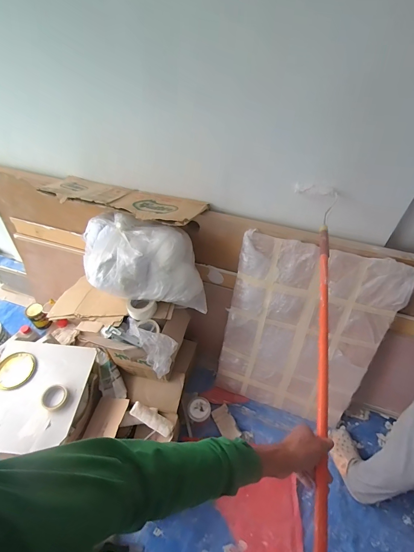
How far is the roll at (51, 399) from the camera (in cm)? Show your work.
Edge pixels: (40, 398), (68, 398)
Actual size ≈ 10.6 cm
Size in the image = 68 − 40 = 28 px
Focal length ≈ 290 px
Depth = focal length × actual size / size in the image = 290 × 10.6 / 28 = 109.8 cm
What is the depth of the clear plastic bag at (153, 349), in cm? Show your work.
Edge pixels: (129, 318), (169, 371)
Actual size ≈ 25.5 cm
Size in the image = √((169 − 129)² + (371 − 318)²) = 66 px
Depth = focal length × actual size / size in the image = 290 × 25.5 / 66 = 112.0 cm
